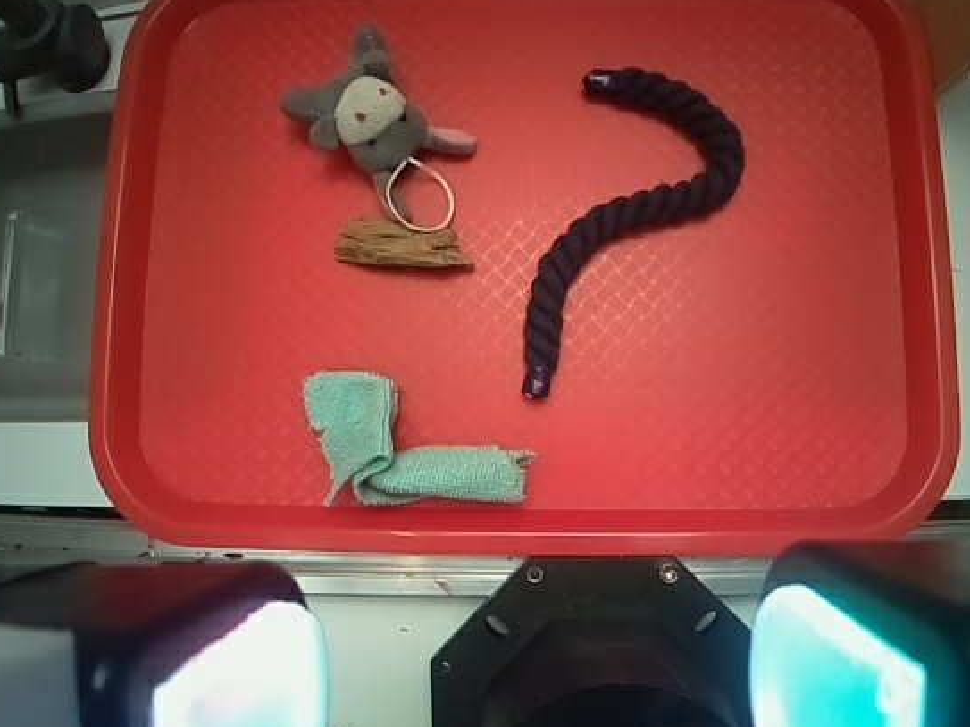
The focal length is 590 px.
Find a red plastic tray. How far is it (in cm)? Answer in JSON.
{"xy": [783, 415], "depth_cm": 28.6}
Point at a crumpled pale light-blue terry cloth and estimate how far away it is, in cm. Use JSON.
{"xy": [361, 426], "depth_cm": 26.5}
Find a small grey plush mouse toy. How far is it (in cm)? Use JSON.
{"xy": [376, 118], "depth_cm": 26.5}
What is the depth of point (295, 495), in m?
0.289
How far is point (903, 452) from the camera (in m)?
0.283
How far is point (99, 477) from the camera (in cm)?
27.8
